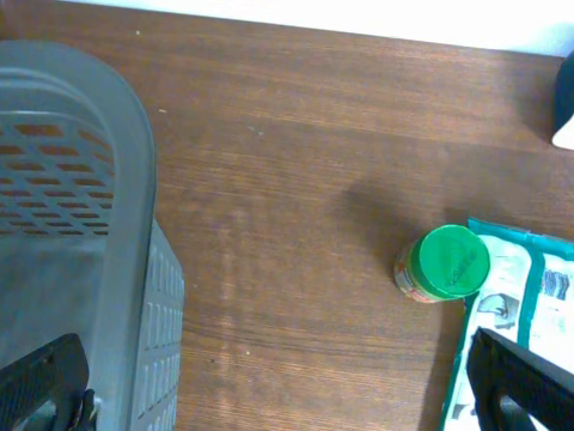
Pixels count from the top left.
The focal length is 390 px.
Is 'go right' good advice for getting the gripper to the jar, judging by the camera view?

yes

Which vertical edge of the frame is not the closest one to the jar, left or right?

left

